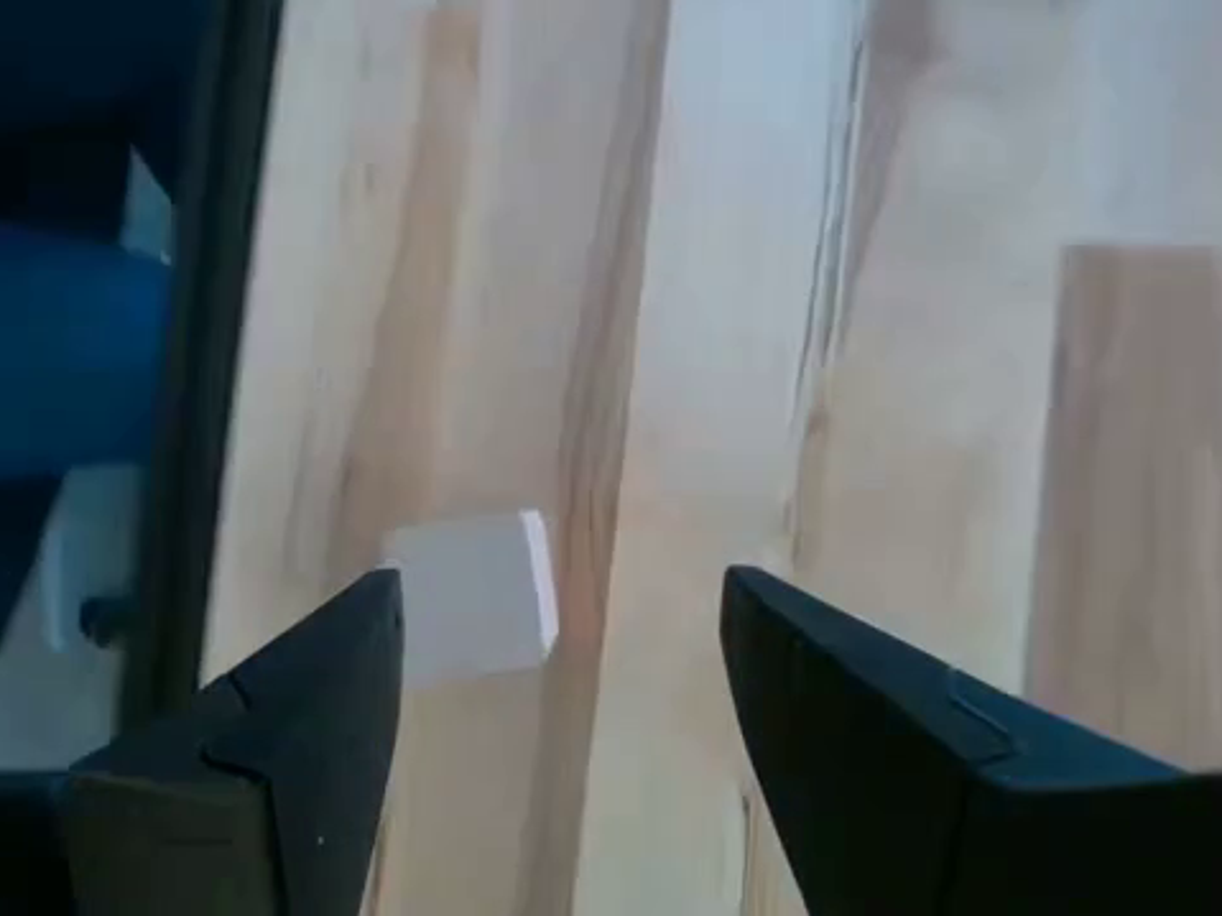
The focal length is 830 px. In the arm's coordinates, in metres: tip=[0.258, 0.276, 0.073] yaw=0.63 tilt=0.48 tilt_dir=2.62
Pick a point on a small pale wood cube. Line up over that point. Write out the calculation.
Small pale wood cube: pixel (470, 593)
Going straight down, the gripper lands at: (608, 571)
Gap right in the picture ≈ -0.025 m
Gap up in the picture ≈ -0.003 m
Picture right, in the arm's axes = (cos(yaw), sin(yaw)) = (cos(0.63), sin(0.63)) = (0.808, 0.589)
Picture up, in the arm's axes = (-sin(yaw), cos(yaw)) = (-0.589, 0.808)
Move = gap right · picture right + gap up · picture up = -0.025 · (0.808, 0.589) + (-0.003) · (-0.589, 0.808) = (-0.018, -0.017) m
Goal = tip + move = (0.258, 0.276) + (-0.018, -0.017) = (0.240, 0.259) m
Length of the move = √((-0.018)² + (-0.017)²) = 0.025 m
Lined up before moving (within 0.02 m)? 0.025 ≥ 0.02, so no
